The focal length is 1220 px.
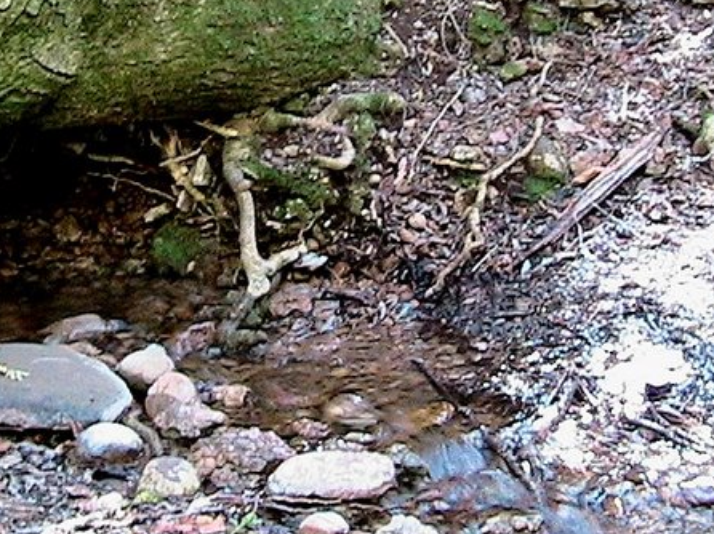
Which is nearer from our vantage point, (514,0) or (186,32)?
(186,32)

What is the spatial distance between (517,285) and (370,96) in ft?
3.58

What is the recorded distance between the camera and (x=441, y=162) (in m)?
5.21

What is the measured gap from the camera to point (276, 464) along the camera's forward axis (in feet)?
12.4

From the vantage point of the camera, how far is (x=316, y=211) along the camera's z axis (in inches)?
201

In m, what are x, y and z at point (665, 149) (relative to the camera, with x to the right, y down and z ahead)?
(1.28, -0.50, 5.30)

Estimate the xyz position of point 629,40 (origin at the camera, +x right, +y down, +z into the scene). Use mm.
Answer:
(1251, -1051, 5762)

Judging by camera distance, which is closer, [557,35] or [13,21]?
[13,21]

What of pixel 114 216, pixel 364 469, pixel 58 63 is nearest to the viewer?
pixel 364 469

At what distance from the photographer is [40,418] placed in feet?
12.2

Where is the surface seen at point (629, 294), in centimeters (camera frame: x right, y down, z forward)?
(99, 9, 470)

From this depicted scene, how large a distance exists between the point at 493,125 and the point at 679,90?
2.78ft

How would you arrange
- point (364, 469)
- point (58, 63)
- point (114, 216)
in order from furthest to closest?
point (114, 216) → point (58, 63) → point (364, 469)

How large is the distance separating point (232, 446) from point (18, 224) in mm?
1901

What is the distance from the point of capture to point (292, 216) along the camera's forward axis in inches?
200

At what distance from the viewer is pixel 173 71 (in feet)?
15.9

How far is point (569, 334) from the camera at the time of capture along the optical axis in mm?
4590

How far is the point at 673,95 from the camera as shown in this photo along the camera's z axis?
18.1ft

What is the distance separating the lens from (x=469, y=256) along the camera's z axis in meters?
4.96

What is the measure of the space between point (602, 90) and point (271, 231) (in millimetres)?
1640

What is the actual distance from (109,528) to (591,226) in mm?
2522

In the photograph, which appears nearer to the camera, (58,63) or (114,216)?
(58,63)

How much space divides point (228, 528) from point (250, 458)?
1.32 feet
